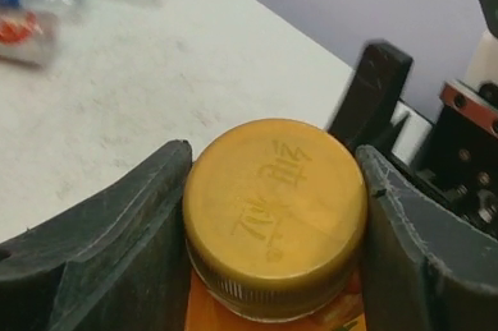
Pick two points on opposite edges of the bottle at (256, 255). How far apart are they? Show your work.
Real size ~ 3.3 cm
Opposite edges: (190, 255), (357, 255)
Size in pixels = 357 - 190 = 167 px
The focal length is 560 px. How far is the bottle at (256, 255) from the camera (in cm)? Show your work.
Depth = focal length * real size / size in pixels = 560 * 3.3 / 167 = 11.1 cm
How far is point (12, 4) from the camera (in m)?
0.62
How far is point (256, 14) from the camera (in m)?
0.82
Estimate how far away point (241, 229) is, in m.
0.11
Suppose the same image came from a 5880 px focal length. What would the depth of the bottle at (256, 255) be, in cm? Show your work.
Depth = focal length * real size / size in pixels = 5880 * 3.3 / 167 = 116.2 cm
